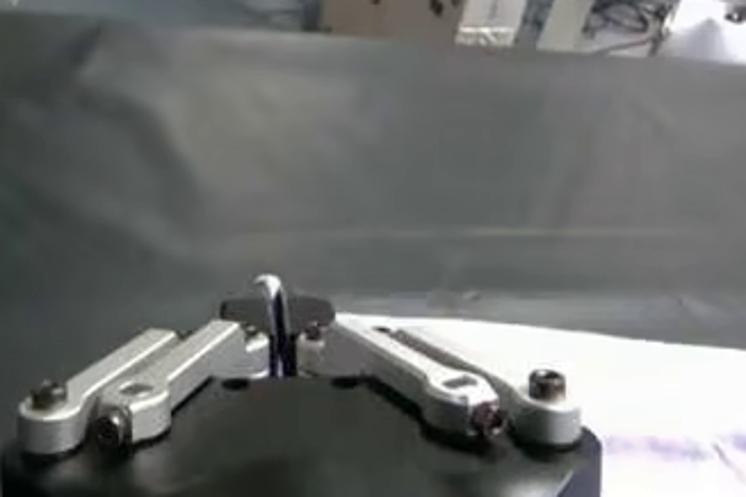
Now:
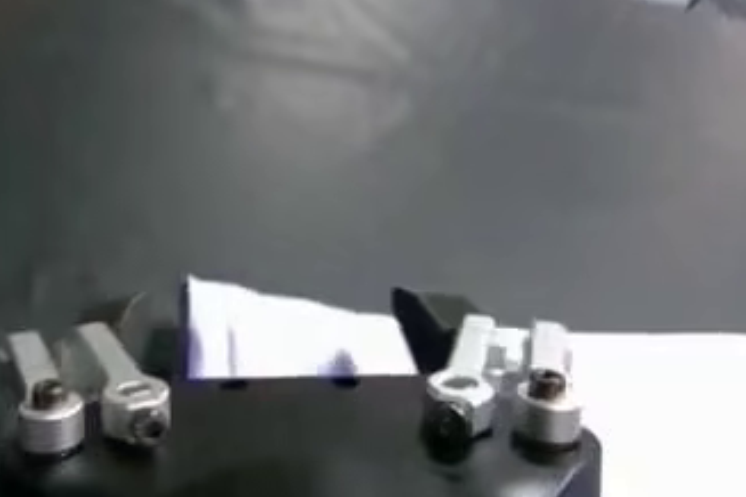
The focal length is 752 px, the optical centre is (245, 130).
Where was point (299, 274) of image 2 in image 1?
out of view
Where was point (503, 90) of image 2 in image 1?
[590, 285]
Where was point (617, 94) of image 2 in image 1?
[735, 255]
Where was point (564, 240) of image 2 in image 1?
out of view
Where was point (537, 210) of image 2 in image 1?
out of view
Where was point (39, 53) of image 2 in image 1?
out of view
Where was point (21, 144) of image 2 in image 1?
out of view
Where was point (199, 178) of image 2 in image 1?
out of view
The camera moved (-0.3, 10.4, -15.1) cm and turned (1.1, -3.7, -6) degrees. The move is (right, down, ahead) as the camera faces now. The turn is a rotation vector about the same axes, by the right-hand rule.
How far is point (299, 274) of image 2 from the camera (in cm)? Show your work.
Match in image 1: out of view, so can't triangulate
Estimated depth: about 28.2 cm
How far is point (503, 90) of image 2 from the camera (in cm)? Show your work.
Match in image 1: (590, 285)
Lens distortion: small
Corrected for the turn = (590, 285) rotated by (-1.1, 3.7, 6) degrees = (633, 345)
Shift in y = 345 - 90 = 255 px
Pixels from centre = 345 - 130 = 215 px
Depth = (focal length * move down - pixels from centre * move ahead) / shift = (752 * 10.4 - 215 * (-15.1)) / 255 = (7820.8 - (-3246.5)) / 255 = 11067.3 / 255 = 43.4 cm
